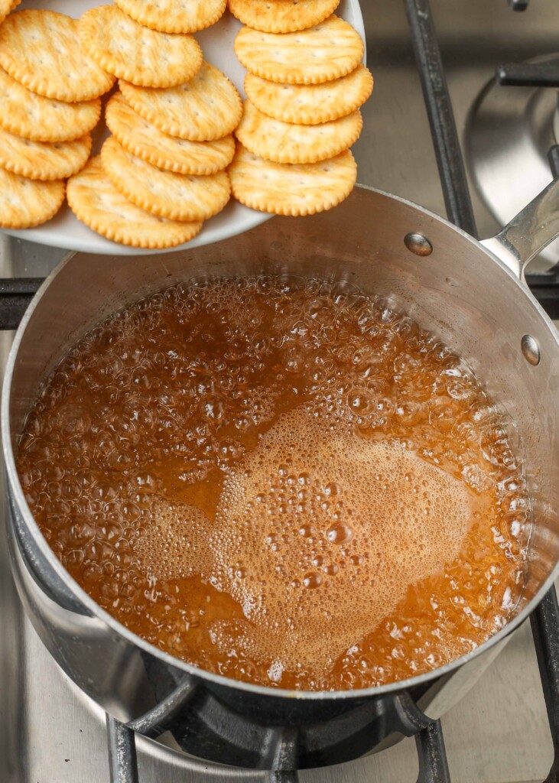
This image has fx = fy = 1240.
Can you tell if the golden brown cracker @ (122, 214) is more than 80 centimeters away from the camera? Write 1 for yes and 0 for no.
0
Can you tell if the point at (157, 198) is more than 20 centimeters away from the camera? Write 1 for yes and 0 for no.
1
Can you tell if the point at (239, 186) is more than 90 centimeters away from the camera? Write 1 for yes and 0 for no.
0
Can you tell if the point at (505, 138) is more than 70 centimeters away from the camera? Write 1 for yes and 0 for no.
0
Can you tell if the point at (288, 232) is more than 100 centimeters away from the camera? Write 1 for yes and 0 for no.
0
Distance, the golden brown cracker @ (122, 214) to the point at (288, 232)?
My estimate is 9.4 centimeters.
